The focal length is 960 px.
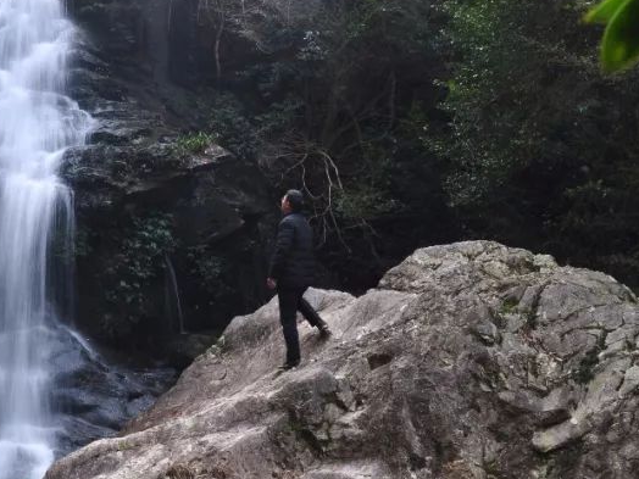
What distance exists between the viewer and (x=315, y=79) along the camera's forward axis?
18356 millimetres

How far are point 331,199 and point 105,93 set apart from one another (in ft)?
17.1

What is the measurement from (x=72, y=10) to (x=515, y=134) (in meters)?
10.4

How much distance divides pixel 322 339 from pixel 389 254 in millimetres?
8574

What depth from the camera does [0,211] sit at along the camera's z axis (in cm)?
1580

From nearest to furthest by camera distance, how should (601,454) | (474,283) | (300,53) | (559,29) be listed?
(601,454) < (474,283) < (559,29) < (300,53)

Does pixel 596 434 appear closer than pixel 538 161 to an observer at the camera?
Yes

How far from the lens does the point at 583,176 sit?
49.5 feet

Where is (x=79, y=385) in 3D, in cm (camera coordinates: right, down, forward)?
(-378, 231, 1479)

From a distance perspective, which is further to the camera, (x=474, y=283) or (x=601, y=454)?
(x=474, y=283)

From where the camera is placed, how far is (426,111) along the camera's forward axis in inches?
700

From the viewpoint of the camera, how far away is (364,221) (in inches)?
659

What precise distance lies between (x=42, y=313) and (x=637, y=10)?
15.4 metres

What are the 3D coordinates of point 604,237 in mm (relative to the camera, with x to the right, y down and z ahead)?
(4052, -20, 14356)

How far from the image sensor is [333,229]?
17.4 meters

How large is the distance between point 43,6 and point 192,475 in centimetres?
1530

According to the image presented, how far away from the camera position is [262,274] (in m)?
17.2

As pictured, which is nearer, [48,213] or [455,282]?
[455,282]

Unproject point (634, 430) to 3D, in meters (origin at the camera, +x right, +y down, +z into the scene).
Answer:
(2.29, 1.41, 7.28)

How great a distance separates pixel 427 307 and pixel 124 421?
774 centimetres

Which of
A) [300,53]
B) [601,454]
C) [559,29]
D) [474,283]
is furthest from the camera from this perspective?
[300,53]

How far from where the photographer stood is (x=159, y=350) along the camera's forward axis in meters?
16.3

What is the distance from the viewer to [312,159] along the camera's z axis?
18.1 metres
